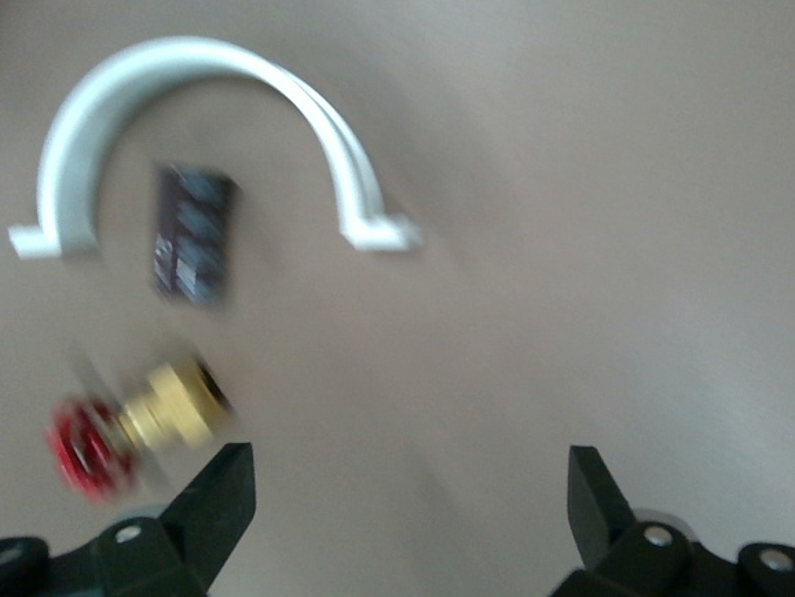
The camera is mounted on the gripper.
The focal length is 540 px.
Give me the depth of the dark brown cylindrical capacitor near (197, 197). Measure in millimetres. 245 millimetres
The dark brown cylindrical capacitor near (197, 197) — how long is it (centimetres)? 6.1 centimetres
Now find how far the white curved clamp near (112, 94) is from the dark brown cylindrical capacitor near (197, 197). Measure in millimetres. 64 millimetres
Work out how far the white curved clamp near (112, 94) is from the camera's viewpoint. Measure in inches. 9.7 inches
